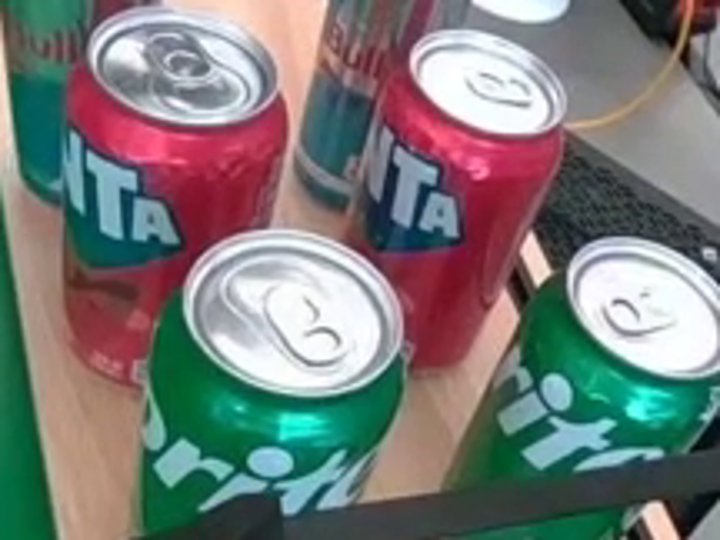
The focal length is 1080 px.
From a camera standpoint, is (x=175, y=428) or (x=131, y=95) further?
(x=131, y=95)

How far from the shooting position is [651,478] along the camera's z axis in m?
0.244

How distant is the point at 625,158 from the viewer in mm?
2127

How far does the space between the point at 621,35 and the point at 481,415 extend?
2.251m

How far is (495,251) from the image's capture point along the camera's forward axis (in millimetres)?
377

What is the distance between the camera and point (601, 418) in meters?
0.293

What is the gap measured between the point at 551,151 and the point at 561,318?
8.4 centimetres

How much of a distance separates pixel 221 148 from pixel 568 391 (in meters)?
0.120

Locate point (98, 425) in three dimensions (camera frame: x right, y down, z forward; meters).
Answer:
(-0.087, 0.054, 0.382)

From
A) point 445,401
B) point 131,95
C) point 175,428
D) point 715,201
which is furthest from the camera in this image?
point 715,201

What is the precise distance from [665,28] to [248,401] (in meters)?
2.314

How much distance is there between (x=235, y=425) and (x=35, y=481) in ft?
0.592

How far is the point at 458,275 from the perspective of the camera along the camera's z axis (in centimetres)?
38.2

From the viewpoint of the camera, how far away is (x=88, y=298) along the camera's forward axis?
36.6 cm

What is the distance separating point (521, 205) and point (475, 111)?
1.48 inches

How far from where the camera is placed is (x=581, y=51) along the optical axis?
7.739 ft

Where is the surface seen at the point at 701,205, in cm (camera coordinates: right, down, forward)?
(68.4, -13.1, 208.3)

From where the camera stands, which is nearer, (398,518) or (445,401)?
(398,518)

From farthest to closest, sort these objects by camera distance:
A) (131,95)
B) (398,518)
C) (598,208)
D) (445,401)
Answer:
(598,208)
(445,401)
(131,95)
(398,518)

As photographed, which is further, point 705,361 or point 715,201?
point 715,201

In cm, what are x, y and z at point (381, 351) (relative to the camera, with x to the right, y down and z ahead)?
(0.6, 2.1, 27.0)

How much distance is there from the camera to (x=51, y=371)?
0.394 m

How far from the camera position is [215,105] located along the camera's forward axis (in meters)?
0.321
